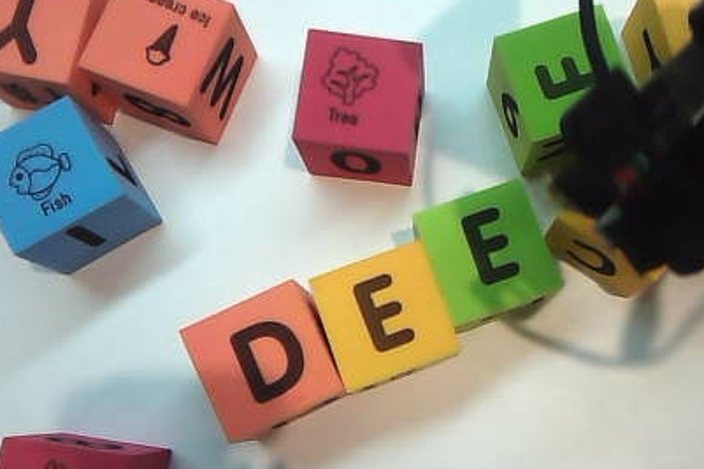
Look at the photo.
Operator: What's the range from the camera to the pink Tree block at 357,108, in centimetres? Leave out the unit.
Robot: 34
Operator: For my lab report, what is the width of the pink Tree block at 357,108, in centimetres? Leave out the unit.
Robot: 5
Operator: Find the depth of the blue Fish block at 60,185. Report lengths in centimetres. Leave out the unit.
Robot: 33
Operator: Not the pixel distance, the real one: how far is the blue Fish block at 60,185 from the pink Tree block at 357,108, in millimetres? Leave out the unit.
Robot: 126
